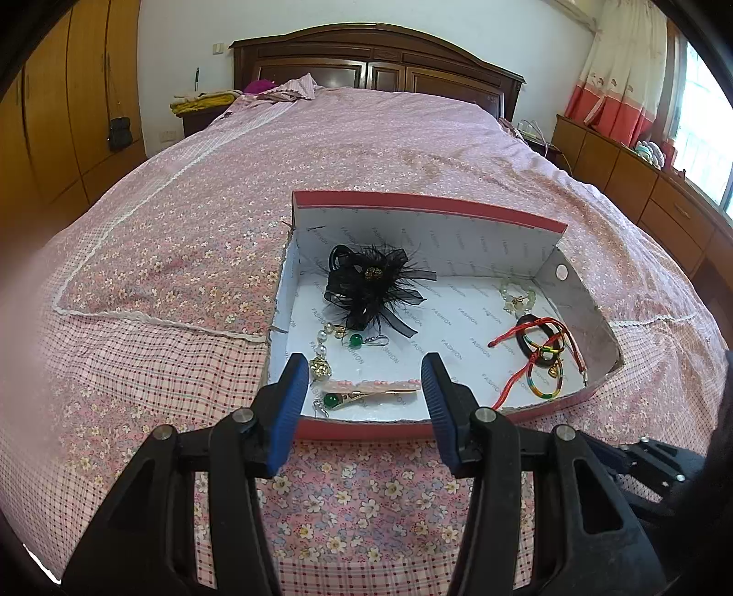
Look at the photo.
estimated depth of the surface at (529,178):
605 mm.
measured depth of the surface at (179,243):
278 mm.
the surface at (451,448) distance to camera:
69 mm.
